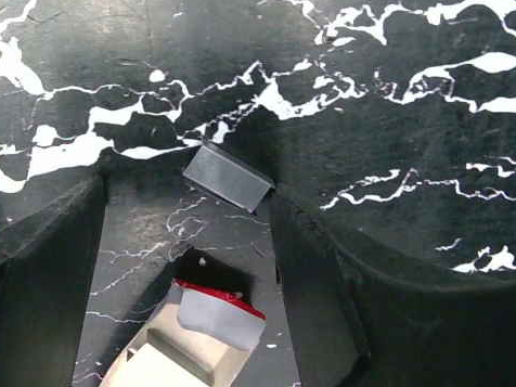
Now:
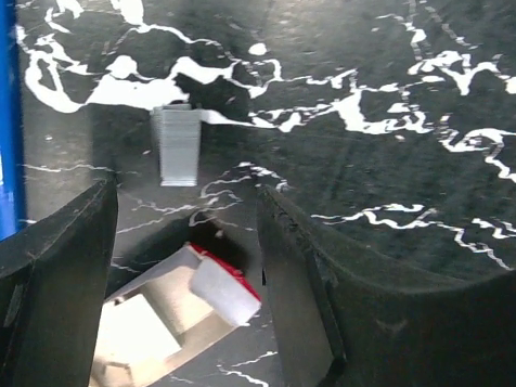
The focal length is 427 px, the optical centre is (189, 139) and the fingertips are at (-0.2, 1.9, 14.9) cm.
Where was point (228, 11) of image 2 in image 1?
[114, 52]
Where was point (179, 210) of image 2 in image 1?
[153, 250]
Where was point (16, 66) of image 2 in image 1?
out of view
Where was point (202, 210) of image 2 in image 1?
[175, 244]
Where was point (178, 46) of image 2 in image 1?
[84, 99]
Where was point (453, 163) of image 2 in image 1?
[410, 115]
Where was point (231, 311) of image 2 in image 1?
[238, 337]
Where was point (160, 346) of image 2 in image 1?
out of view
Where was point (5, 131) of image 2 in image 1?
out of view
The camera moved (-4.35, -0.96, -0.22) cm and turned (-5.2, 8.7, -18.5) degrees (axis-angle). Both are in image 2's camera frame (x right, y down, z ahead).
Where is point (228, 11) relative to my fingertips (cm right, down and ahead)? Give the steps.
Same point in image 1: (114, 52)
Lens distortion: small
Without the rotation = (114, 52) rotated by (5.2, -8.7, 18.5) degrees = (84, -24)
Shift in x = 84 - 228 = -144 px
Pixels from centre = 84 - 189 = -105 px
Depth = (focal length · move right - pixels from centre · move ahead) / shift = (427 · (-4.35) - (-105) · (-0.22)) / (-144) = (-1857.45 - 23.1) / (-144) = -1880.55 / (-144) = 13.1 cm
Right of the camera = (x - centre x) · depth / focal length = (228 - 189) · 13.1 / 427 = 1.2 cm
Down from the camera = (y - centre y) · depth / focal length = (11 - 139) · 13.1 / 427 = -3.9 cm
Offset = (right, down, depth) - fingertips = (1.2, -3.9, 13.1) - (-0.2, 1.9, 14.9) = (1.4, -5.8, -1.8) cm
Between the fingers? no
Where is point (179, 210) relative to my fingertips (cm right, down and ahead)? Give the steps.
Same point in image 1: (153, 250)
Lens distortion: small
Without the rotation = (153, 250) rotated by (5.2, -8.7, 18.5) degrees = (61, 185)
Shift in x = 61 - 179 = -118 px
Pixels from centre = 61 - 189 = -128 px
Depth = (focal length · move right - pixels from centre · move ahead) / shift = (427 · (-4.35) - (-128) · (-0.22)) / (-118) = (-1857.45 - 28.16) / (-118) = -1885.61 / (-118) = 16.0 cm
Right of the camera = (x - centre x) · depth / focal length = (179 - 189) · 16.0 / 427 = -0.4 cm
Down from the camera = (y - centre y) · depth / focal length = (210 - 139) · 16.0 / 427 = 2.7 cm
Offset = (right, down, depth) - fingertips = (-0.4, 2.7, 16.0) - (-0.2, 1.9, 14.9) = (-0.2, 0.8, 1.1) cm
Between the fingers? maybe
